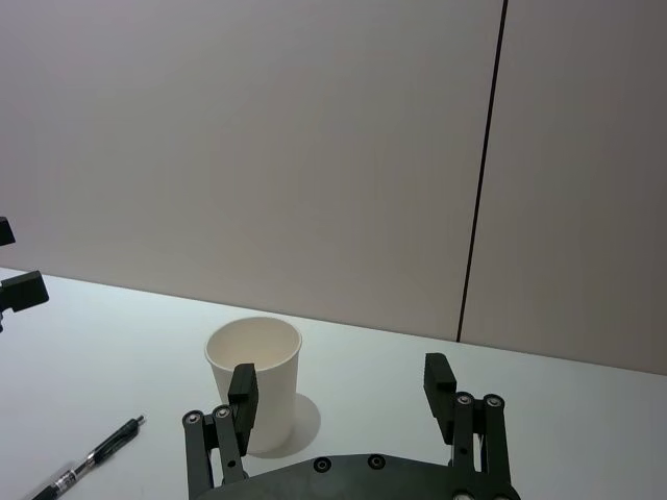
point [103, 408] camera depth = 0.451 meters
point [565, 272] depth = 0.477 meters
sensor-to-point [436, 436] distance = 0.419 meters
